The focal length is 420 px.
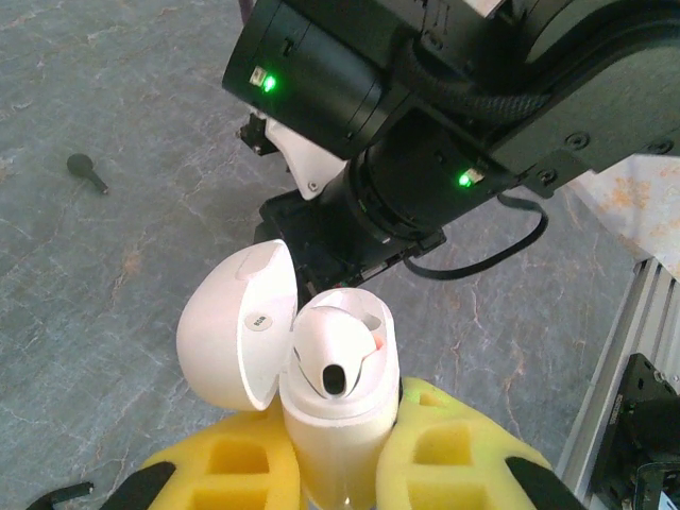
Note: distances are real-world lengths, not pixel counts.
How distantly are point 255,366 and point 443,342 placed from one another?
33.5cm

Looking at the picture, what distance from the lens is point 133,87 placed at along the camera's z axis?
13.67 inches

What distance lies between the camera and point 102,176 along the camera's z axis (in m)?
0.303

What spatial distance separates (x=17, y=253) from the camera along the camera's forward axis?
0.257m

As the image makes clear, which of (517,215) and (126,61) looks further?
(517,215)

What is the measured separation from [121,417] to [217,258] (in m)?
0.123

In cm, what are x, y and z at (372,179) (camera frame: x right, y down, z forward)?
(1.8, -3.6, 19.6)

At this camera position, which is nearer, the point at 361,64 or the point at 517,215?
the point at 361,64

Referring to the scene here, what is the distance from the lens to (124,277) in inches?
11.01

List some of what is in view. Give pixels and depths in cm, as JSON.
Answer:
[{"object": "open case", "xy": [335, 426], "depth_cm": 6.4}]

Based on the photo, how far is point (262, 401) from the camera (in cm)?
6.9

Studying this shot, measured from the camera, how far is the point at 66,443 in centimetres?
22.8

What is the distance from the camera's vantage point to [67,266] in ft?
0.875

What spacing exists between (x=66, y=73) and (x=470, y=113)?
331mm

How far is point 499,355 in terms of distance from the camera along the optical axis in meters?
0.404

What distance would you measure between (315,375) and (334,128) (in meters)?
0.115

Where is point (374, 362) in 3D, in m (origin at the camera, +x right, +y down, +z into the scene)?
(0.007, 0.018, 0.071)
